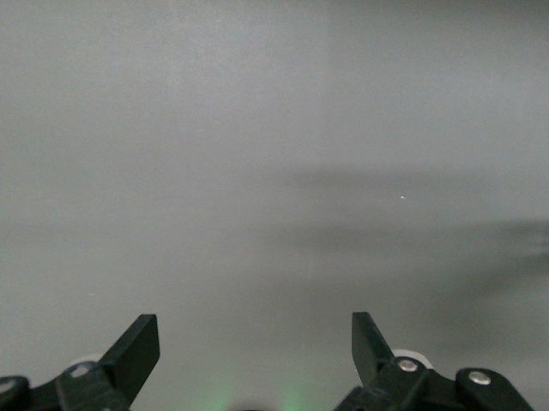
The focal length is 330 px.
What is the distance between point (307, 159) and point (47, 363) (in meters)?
0.621

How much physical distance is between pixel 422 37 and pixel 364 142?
160mm

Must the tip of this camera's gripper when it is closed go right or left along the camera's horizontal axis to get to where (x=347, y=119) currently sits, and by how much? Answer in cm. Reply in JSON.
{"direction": "right", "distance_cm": 11.4}

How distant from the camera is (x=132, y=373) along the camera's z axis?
0.409 ft

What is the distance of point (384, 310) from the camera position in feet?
1.936

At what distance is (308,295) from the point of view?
0.581m

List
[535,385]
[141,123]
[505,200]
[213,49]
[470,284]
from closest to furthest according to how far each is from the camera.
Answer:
[213,49] → [141,123] → [505,200] → [470,284] → [535,385]

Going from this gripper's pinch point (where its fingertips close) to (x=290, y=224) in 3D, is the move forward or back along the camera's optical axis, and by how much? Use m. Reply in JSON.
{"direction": "forward", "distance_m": 0.375}

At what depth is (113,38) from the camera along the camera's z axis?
45.3cm

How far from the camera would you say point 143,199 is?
20.69 inches

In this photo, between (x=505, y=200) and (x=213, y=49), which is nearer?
(x=213, y=49)

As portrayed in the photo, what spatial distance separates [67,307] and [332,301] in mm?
473

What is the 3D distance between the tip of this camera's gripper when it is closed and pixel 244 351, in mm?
500

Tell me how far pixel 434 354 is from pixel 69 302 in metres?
0.673

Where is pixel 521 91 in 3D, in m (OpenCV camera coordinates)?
(0.353, -0.170, 0.475)

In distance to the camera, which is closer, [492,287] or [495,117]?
[495,117]

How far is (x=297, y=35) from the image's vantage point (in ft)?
1.483

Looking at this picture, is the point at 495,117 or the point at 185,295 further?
the point at 185,295

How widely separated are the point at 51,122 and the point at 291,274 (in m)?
0.439

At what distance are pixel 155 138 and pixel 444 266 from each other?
0.515 meters

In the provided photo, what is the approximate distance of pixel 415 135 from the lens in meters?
0.494

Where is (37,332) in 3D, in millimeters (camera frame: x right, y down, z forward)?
(-441, 227, 606)

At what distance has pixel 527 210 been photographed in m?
0.532

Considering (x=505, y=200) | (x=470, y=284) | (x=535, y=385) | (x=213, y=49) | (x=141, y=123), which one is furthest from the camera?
(x=535, y=385)

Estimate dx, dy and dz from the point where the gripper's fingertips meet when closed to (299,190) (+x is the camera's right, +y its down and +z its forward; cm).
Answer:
(4.6, -9.2, 35.7)

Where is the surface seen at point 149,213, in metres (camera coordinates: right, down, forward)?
(-0.205, 0.007, 0.533)

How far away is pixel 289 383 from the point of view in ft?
2.106
